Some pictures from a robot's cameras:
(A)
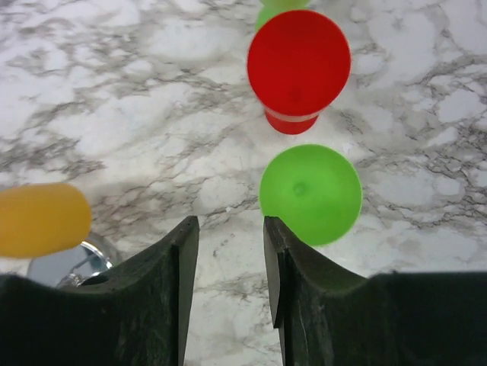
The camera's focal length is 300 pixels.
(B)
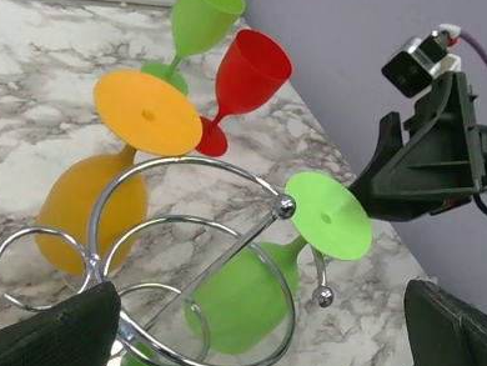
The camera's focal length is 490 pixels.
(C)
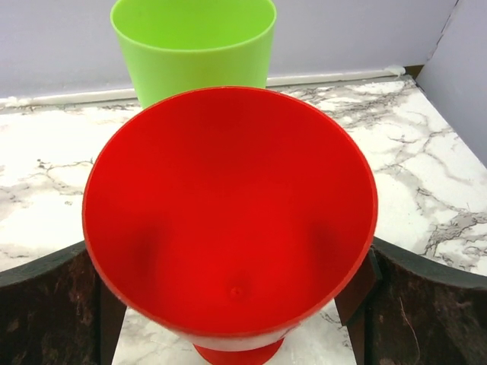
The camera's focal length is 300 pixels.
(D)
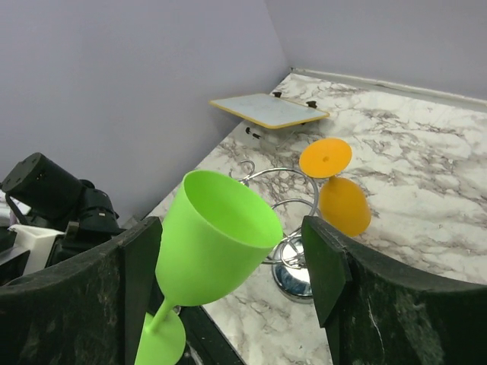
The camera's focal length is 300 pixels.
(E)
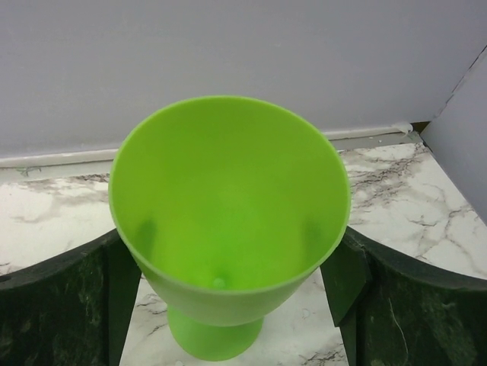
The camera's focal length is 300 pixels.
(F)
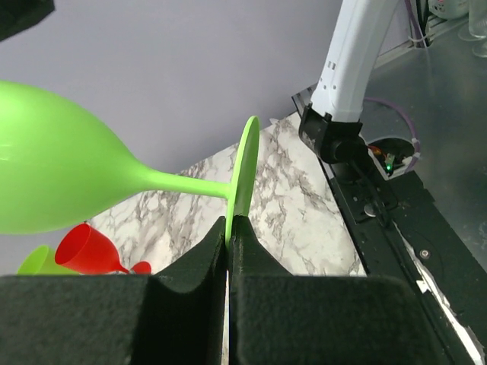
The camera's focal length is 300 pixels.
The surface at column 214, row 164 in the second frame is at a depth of 34 cm.
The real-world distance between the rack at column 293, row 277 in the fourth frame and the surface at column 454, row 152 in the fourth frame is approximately 42 cm.
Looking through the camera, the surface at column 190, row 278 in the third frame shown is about 14 cm away.
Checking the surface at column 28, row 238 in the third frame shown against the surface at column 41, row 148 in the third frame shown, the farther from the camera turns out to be the surface at column 41, row 148 in the third frame shown.
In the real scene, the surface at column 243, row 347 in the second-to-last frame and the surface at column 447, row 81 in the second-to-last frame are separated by 38 cm, point to point.
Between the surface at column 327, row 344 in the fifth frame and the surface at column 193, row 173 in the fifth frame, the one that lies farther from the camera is the surface at column 327, row 344 in the fifth frame.
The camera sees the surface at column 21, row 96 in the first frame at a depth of 44 cm.
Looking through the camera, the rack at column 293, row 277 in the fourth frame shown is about 57 cm away.
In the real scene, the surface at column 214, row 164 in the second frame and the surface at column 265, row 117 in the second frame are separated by 52 cm, point to point.
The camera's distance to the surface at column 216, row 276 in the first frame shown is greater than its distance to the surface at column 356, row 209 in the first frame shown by 18 cm.
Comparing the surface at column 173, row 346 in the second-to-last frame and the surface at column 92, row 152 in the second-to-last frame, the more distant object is the surface at column 92, row 152 in the second-to-last frame.
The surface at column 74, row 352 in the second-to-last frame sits 8 cm from the camera.
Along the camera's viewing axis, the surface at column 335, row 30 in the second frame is 93 cm out.
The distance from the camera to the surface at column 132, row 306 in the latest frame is 3 cm.
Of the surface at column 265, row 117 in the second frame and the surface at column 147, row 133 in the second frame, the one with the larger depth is the surface at column 265, row 117 in the second frame.
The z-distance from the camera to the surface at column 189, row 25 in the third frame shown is 18 cm.
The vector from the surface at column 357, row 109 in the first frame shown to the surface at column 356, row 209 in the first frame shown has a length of 20 cm.
